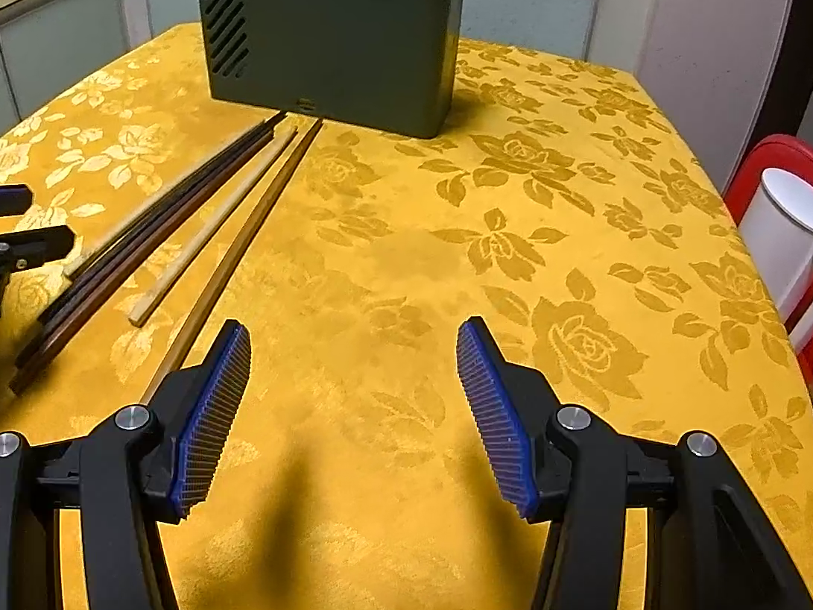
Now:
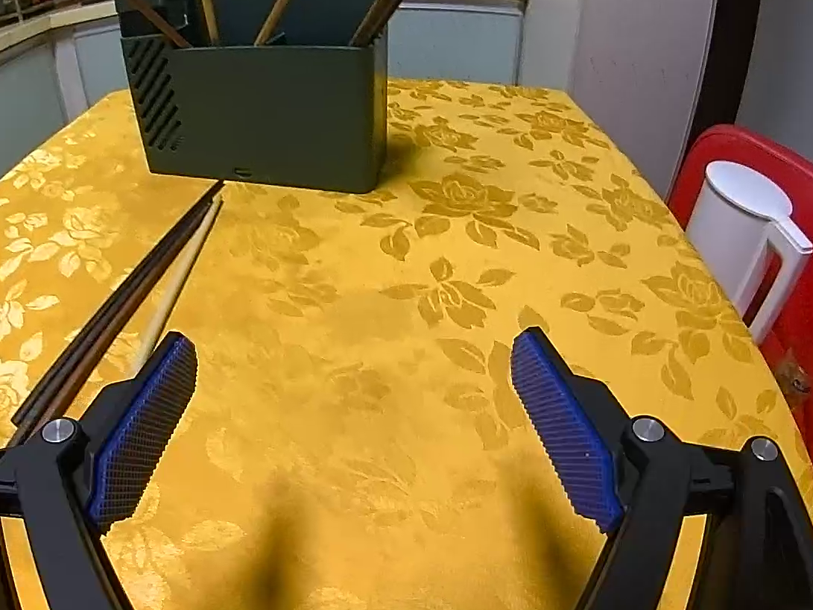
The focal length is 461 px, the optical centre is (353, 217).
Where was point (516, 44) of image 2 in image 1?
[588, 25]
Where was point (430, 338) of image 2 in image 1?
[476, 283]
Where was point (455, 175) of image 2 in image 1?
[517, 134]
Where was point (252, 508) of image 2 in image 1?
[272, 430]
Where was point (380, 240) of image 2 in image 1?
[437, 184]
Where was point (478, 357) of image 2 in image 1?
[523, 309]
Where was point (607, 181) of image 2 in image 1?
[666, 164]
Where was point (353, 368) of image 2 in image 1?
[395, 302]
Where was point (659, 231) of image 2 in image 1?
[711, 220]
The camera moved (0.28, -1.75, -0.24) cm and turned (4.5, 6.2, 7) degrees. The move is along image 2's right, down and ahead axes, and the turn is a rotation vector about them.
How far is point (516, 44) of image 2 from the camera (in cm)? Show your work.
Same point in image 1: (588, 25)
Lens distortion: too large to triangulate
Depth by eye: about 96.5 cm
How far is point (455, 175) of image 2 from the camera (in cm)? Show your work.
Same point in image 1: (517, 134)
Lens distortion: too large to triangulate
Depth by eye: about 37.3 cm
